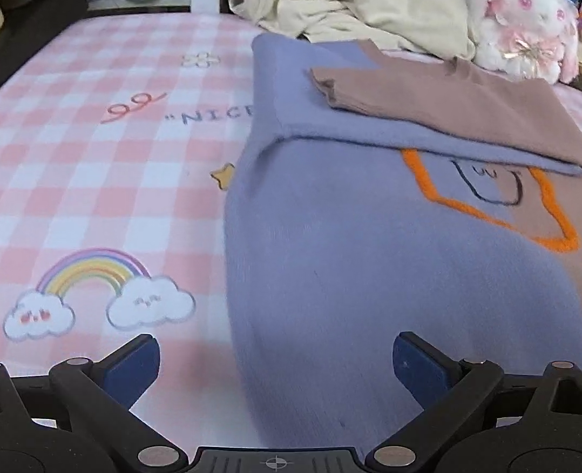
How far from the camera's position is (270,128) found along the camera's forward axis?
0.279m

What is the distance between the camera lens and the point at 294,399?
0.533ft

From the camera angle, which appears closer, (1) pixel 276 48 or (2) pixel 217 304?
(2) pixel 217 304

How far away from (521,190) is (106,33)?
0.486 metres

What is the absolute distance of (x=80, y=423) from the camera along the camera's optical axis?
69mm

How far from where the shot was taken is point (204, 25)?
0.448 meters

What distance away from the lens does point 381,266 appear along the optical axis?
0.210m

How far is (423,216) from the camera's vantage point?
23.3cm

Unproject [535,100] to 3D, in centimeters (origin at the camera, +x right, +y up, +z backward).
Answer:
(29.6, 16.4, -40.2)

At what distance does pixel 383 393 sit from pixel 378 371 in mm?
11

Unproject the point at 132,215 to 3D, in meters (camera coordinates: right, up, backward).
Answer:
(-0.095, 0.013, -0.229)

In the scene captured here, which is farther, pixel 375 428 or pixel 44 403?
pixel 375 428

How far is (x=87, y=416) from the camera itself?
0.067m

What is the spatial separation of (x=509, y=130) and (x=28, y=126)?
43.1cm

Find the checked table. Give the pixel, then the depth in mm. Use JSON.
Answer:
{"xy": [72, 170], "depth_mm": 251}

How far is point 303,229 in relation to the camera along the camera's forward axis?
225 mm

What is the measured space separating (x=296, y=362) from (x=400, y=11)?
0.455m

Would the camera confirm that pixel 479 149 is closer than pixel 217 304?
No
